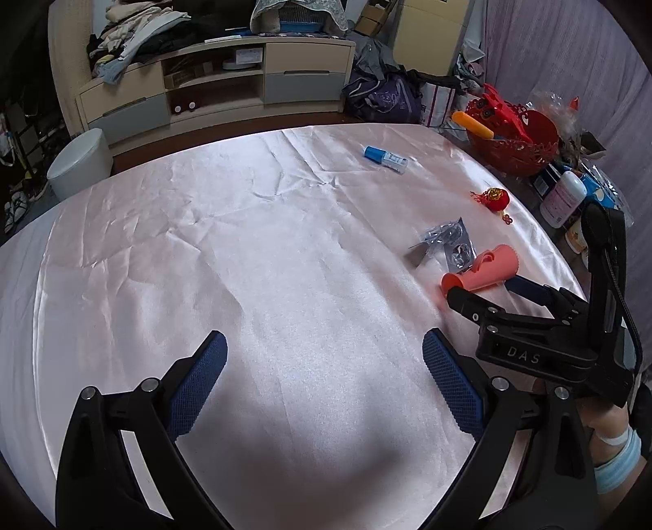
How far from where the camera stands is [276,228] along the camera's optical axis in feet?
0.721

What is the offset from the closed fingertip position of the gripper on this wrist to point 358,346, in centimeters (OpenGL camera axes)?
(2.3, -2.4, -3.8)

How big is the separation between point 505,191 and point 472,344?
0.234 m

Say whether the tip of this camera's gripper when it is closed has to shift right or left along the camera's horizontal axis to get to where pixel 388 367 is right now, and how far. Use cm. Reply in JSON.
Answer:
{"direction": "right", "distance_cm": 4.4}

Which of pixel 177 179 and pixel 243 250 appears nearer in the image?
pixel 243 250

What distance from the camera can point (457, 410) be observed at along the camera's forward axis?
71 millimetres

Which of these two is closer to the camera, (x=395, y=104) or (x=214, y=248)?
(x=214, y=248)

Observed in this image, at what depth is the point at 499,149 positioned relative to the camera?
33.0cm

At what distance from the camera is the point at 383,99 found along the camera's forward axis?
1.187 m

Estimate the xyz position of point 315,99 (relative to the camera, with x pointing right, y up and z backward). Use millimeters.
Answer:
(-64, 924, -1207)

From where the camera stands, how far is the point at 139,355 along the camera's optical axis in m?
0.136

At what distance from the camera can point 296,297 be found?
184mm

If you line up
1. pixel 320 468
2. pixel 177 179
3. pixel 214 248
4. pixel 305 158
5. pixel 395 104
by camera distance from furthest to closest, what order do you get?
pixel 395 104, pixel 305 158, pixel 177 179, pixel 214 248, pixel 320 468

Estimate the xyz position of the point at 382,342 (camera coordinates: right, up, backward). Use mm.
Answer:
(40, -58, -172)

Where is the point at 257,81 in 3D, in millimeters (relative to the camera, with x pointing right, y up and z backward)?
(-377, 989, -1072)

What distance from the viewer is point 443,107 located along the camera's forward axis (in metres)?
1.287

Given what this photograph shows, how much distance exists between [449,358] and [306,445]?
0.105m

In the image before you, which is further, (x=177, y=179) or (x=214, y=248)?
(x=177, y=179)

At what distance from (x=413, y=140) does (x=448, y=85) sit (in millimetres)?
1451

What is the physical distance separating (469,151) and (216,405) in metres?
0.555

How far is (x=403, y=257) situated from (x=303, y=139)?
218mm

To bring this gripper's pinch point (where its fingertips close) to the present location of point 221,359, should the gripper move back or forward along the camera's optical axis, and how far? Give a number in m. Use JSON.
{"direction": "back", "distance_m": 0.025}

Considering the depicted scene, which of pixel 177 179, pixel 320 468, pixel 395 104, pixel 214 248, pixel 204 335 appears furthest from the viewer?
pixel 395 104

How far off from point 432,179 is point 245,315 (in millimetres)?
284

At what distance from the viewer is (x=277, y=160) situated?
0.928 ft

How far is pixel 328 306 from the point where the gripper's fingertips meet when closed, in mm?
53

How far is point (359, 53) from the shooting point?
1089 mm
